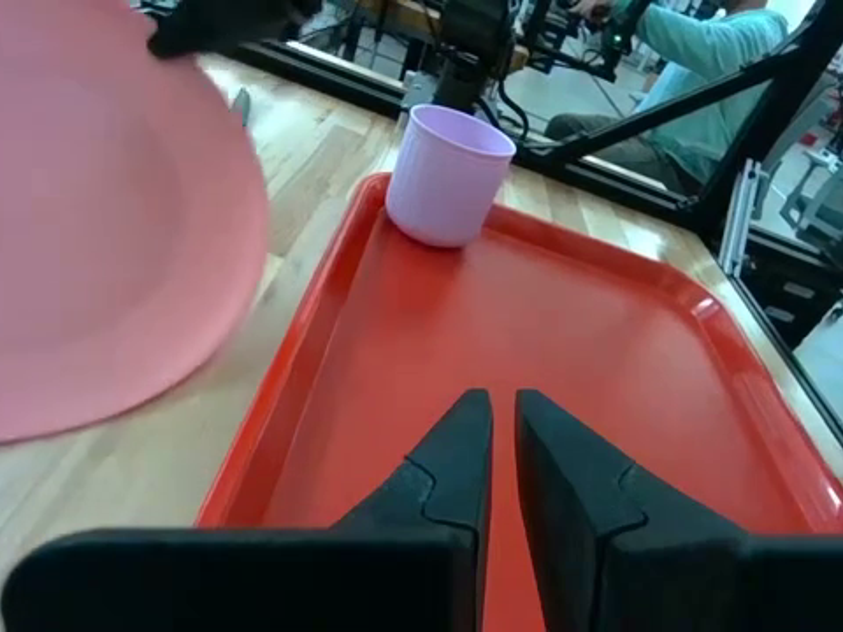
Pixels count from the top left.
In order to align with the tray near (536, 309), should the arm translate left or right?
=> Right.
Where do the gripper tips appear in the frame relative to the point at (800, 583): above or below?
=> Above.
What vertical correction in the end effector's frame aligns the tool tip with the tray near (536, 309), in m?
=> Down: 0.090 metres.
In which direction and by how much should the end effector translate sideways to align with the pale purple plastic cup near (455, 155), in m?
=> Left: 0.012 metres.
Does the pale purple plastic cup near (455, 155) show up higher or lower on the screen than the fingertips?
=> Higher.
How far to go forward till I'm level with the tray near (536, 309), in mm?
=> Roughly 330 millimetres.
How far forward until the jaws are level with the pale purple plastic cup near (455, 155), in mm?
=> Roughly 329 millimetres.
